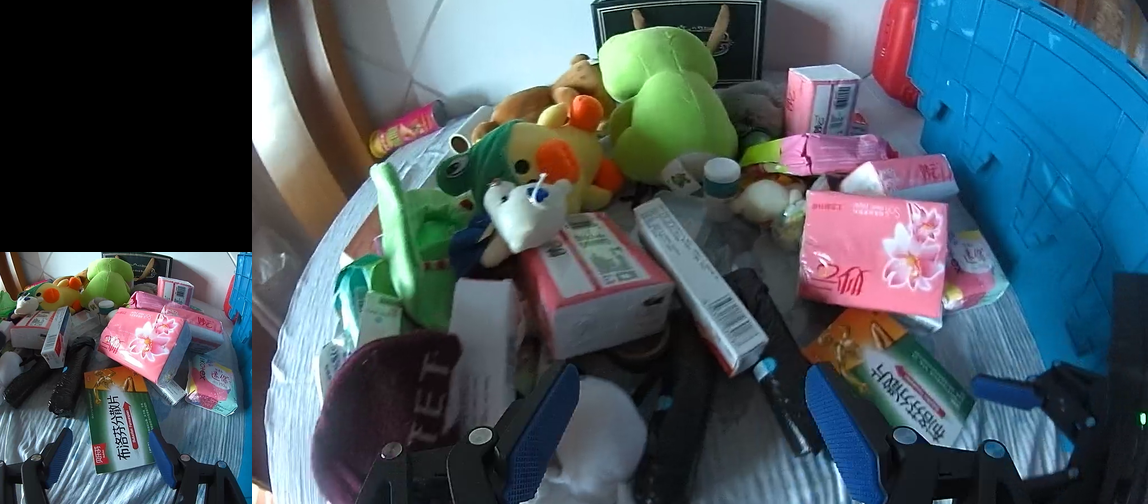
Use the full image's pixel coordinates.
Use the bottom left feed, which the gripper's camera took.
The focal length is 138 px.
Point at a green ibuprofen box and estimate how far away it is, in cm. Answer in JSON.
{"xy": [121, 422], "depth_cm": 16.3}
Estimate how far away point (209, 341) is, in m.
0.168
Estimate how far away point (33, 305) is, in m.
0.208
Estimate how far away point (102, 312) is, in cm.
26.3
